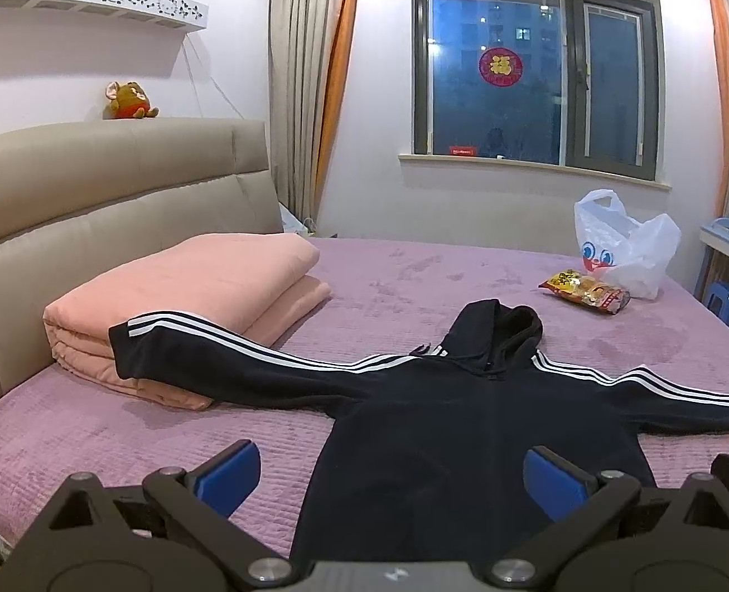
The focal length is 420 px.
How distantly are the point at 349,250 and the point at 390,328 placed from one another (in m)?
0.81

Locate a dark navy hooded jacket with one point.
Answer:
(450,425)

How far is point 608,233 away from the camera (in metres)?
1.35

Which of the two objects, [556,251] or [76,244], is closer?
[76,244]

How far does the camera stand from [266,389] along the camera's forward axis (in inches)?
27.02

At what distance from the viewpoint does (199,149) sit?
59.37 inches

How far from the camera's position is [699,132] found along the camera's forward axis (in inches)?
69.20

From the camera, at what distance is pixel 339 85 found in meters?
2.28

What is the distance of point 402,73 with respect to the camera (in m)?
2.23

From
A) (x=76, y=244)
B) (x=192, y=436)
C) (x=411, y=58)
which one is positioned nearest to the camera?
(x=192, y=436)

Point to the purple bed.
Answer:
(116, 442)

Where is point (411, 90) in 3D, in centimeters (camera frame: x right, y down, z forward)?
(25.9, -123.8, 225.6)

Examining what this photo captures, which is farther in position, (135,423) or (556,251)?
(556,251)

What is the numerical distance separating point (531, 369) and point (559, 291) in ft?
1.66

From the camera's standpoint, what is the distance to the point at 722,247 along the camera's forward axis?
1.60 metres

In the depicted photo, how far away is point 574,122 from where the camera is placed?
2117 mm

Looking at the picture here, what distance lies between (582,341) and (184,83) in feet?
6.15

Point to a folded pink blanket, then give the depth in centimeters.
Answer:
[184,296], 76.7 centimeters

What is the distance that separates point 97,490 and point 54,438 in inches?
29.23

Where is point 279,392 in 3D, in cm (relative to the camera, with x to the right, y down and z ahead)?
(-14.7, 16.3, 68.8)

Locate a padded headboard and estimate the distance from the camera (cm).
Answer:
[88, 203], 101.8 cm
